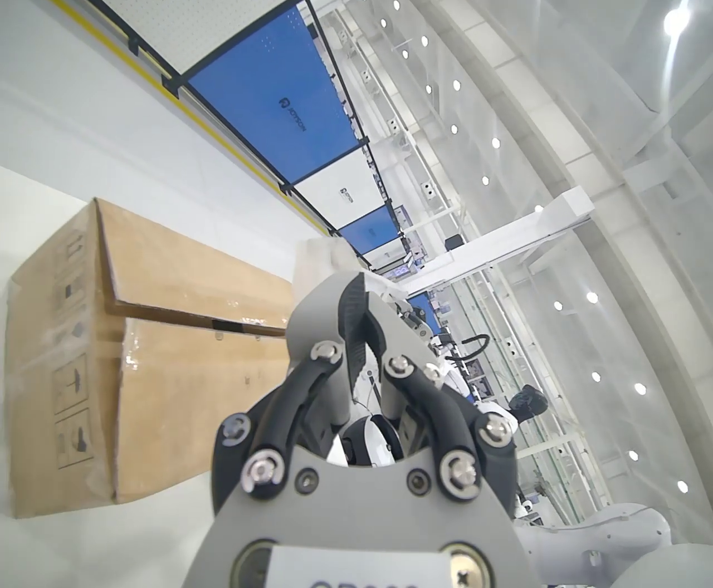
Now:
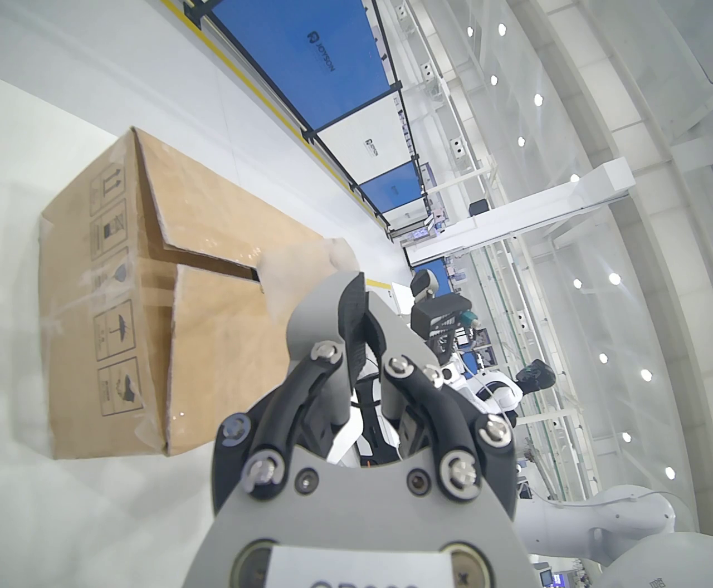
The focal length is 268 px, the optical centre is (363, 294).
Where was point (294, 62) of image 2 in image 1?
[269, 125]
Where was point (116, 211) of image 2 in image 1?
[77, 273]
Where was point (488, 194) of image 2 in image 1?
[461, 230]
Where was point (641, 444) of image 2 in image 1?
[649, 461]
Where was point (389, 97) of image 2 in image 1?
[358, 150]
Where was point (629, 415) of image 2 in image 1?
[631, 432]
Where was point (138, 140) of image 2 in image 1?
[99, 209]
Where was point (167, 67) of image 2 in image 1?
[148, 134]
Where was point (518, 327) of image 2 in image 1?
[509, 354]
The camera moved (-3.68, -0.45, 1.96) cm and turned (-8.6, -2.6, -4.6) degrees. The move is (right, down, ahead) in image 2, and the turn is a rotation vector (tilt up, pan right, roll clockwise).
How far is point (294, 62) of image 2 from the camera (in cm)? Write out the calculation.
Same point in image 1: (269, 125)
Lens distortion: too large to triangulate
Estimated depth ~ 216.4 cm
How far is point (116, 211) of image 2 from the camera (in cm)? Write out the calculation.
Same point in image 1: (77, 273)
Lens distortion: too large to triangulate
Estimated depth ~ 18.5 cm
